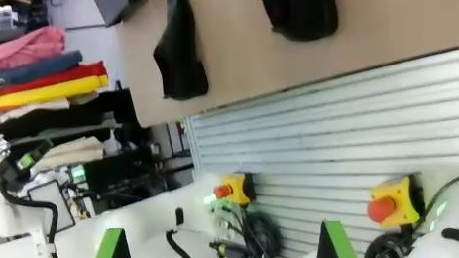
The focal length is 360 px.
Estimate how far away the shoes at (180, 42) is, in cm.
79.0
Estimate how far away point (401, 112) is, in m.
0.576
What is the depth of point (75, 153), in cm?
207.5
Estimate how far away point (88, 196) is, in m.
3.242
